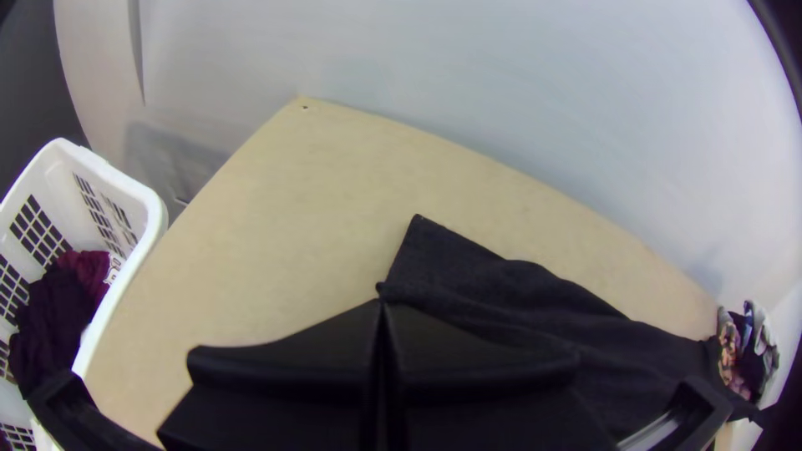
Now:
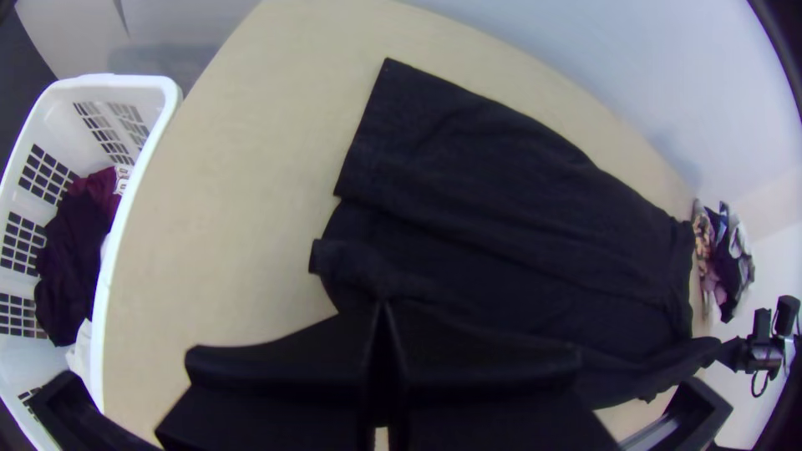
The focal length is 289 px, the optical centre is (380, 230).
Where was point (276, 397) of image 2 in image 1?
on the gripper
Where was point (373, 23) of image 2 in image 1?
[399, 162]
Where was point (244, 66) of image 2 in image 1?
[238, 204]
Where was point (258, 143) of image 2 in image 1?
[241, 323]
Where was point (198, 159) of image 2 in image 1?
[168, 322]
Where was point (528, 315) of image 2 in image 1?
out of view
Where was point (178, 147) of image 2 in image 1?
[148, 296]
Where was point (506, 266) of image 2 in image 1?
out of view
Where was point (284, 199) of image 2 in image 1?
hidden
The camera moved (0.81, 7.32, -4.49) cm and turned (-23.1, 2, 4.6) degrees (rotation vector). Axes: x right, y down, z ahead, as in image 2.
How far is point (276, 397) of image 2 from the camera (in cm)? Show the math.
Same point in image 1: it moves with the camera, so can't triangulate
Depth ≈ 4.0 cm
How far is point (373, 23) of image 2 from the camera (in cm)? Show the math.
Same point in image 1: (399, 162)
Lens distortion: too large to triangulate
Depth ≈ 28.8 cm
